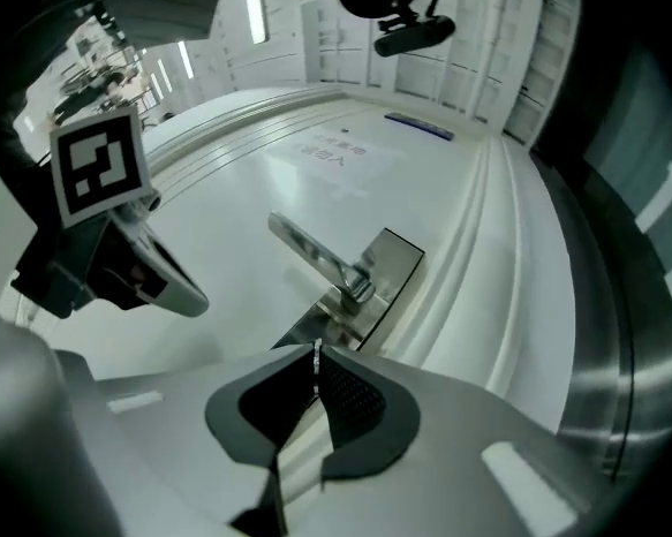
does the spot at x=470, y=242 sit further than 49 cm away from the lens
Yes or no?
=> no
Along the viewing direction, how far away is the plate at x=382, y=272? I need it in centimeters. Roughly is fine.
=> 21
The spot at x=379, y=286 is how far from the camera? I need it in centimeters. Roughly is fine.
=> 20
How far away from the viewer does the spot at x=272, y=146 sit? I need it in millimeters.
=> 403
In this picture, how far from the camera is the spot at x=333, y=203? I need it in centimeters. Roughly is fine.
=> 28
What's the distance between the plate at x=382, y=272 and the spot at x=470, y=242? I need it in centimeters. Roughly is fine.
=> 13
